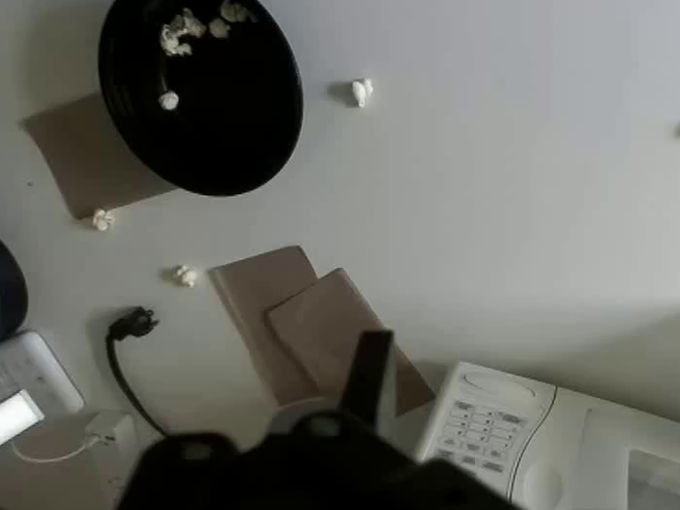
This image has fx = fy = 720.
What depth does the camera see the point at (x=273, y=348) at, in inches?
29.3 in
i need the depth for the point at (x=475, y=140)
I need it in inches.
23.4 in
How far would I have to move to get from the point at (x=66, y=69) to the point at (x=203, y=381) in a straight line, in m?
0.336 m
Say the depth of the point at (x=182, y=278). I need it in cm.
75.8 cm
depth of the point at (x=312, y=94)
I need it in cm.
63.4 cm
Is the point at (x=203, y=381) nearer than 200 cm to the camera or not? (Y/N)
Y
